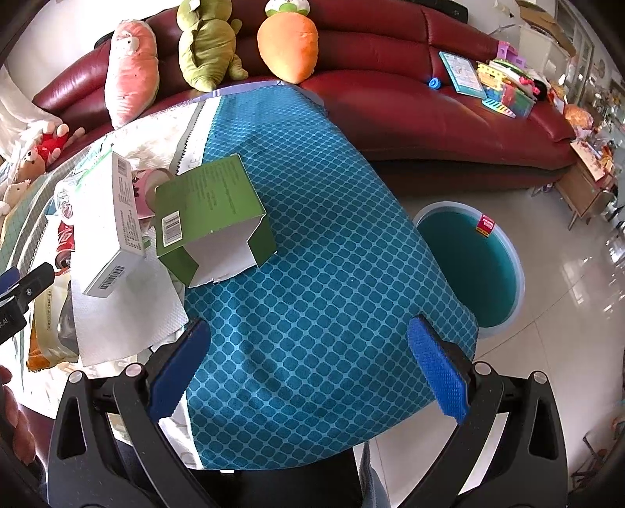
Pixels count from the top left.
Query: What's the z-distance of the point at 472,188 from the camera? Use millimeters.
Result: I'd estimate 798 millimeters.
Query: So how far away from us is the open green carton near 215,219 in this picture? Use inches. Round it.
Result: Around 7 inches.
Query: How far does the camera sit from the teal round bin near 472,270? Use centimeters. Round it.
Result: The teal round bin near 472,270 sits about 40 centimeters away.
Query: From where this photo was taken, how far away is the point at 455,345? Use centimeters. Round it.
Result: Depth: 8 centimeters.
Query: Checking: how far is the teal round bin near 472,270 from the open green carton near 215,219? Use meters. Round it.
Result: 0.46 meters
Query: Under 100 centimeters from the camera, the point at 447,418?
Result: Yes
